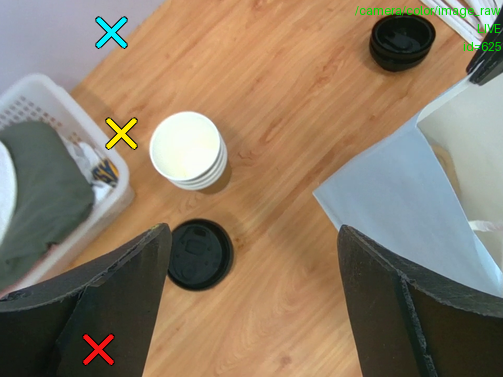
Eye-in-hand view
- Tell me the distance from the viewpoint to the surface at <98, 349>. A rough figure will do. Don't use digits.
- three inches
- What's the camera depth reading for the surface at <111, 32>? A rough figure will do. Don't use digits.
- twenty-four inches
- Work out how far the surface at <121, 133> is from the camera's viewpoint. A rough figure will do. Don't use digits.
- twenty-three inches
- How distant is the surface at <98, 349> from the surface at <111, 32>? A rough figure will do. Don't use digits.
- twenty-six inches
